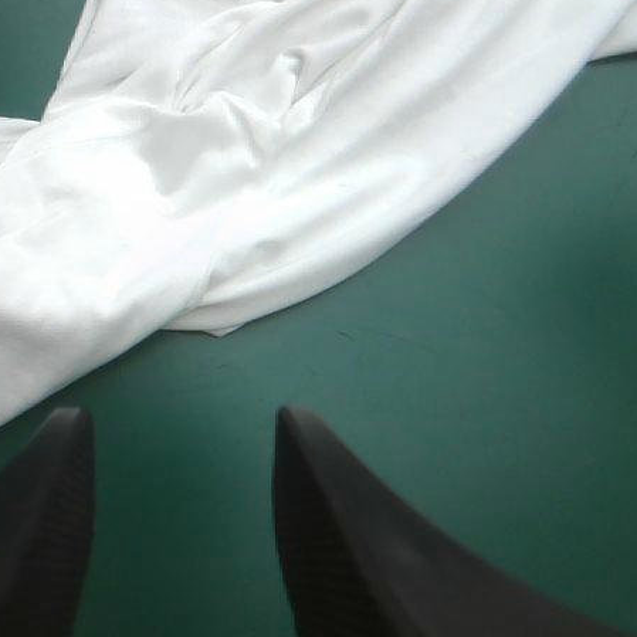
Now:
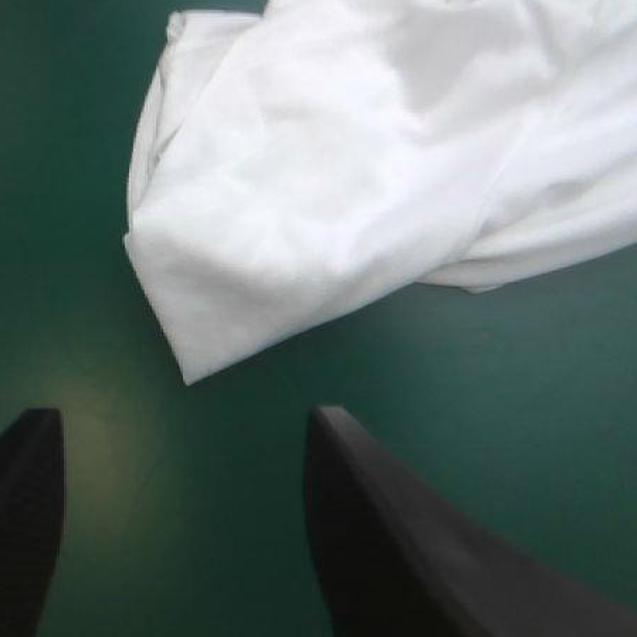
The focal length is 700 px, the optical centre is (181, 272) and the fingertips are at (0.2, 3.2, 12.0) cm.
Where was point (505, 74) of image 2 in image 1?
[224, 165]
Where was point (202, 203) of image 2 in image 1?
out of view
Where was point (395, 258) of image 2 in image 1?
[148, 304]
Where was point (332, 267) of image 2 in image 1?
[100, 313]
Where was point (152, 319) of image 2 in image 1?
out of view
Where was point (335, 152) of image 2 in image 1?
[99, 223]
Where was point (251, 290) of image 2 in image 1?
[34, 336]
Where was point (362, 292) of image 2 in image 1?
[127, 334]
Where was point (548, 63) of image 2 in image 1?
[253, 156]
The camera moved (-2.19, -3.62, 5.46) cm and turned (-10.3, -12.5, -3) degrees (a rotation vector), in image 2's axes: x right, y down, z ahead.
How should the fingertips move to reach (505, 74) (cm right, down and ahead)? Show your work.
Same point in image 1: (224, 165)
Lens distortion: small
Without the rotation = (224, 165) rotated by (10.3, 12.5, 3) degrees = (398, 30)
Parallax in x = 398 - 505 = -107 px
Pixels from centre = 398 - 181 = 217 px
Depth = (focal length · move right - pixels from centre · move ahead) / parallax = (700 · (-2.19) - 217 · 5.46) / (-107) = (-1533 - 1184.82) / (-107) = -2717.82 / (-107) = 25.4 cm
Right of the camera = (x - centre x) · depth / focal length = (505 - 181) · 25.4 / 700 = 11.8 cm
Down from the camera = (y - centre y) · depth / focal length = (74 - 272) · 25.4 / 700 = -7.2 cm
Offset = (right, down, depth) - fingertips = (11.8, -7.2, 25.4) - (0.2, 3.2, 12.0) = (11.6, -10.4, 13.4) cm
Between the fingers? no
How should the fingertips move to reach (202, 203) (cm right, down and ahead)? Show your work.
Same point in image 1: out of view, so can't triangulate
Depth by eye ≈ 25.5 cm
Right of the camera = (x - centre x) · depth / focal length = (202 - 181) · 25.5 / 700 = 0.8 cm
Down from the camera = (y - centre y) · depth / focal length = (203 - 272) · 25.5 / 700 = -2.5 cm
Offset = (right, down, depth) - fingertips = (0.8, -2.5, 25.5) - (0.2, 3.2, 12.0) = (0.6, -5.7, 13.5) cm
Between the fingers? no
